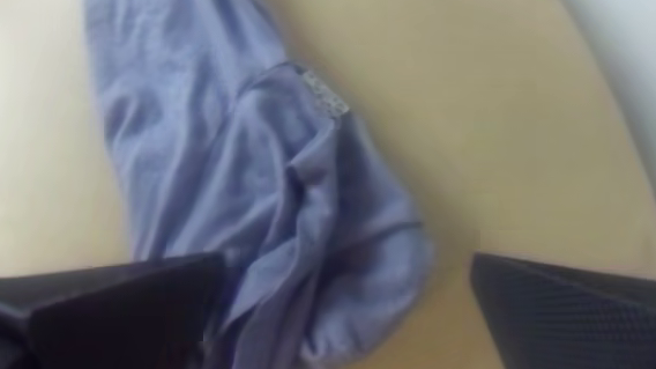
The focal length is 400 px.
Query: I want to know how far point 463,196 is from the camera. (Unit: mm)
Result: Around 284 millimetres.
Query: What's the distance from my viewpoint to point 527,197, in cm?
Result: Close to 29.2 centimetres.
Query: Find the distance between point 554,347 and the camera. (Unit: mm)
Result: Estimated at 64 millimetres.
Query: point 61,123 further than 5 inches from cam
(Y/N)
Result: Y
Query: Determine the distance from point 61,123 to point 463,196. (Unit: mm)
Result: About 308 millimetres, straight-line.
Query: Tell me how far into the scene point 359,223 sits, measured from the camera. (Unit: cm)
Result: About 21.9 centimetres.
